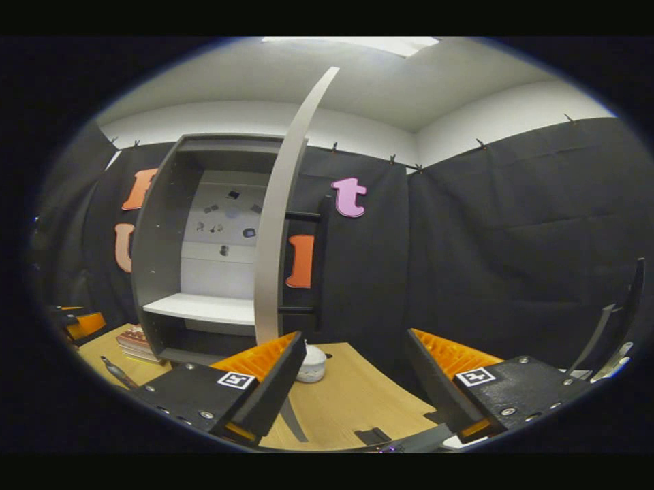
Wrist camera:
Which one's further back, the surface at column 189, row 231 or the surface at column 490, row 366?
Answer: the surface at column 189, row 231
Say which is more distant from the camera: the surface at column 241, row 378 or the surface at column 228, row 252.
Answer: the surface at column 228, row 252
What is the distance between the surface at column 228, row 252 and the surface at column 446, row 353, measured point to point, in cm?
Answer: approximately 78.4 centimetres
